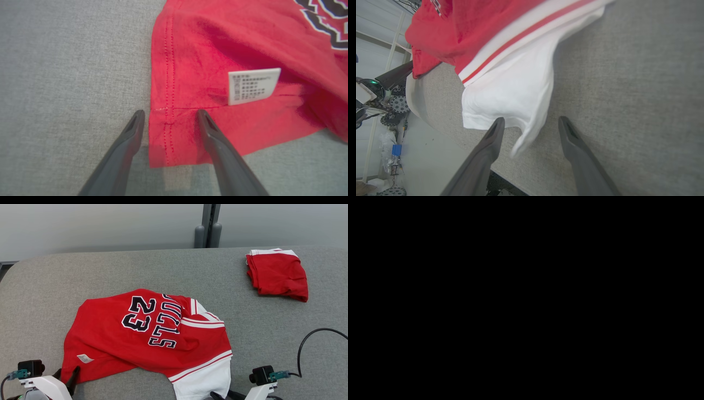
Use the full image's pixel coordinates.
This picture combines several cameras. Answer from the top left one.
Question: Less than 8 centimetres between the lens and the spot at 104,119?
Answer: no

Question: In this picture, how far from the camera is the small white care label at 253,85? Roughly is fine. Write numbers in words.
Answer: eight centimetres

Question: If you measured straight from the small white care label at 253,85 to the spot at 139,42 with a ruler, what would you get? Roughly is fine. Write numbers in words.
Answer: ten centimetres

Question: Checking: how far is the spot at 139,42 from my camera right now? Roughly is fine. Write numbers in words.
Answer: twelve centimetres

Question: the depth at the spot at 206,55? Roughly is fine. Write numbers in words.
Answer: eleven centimetres

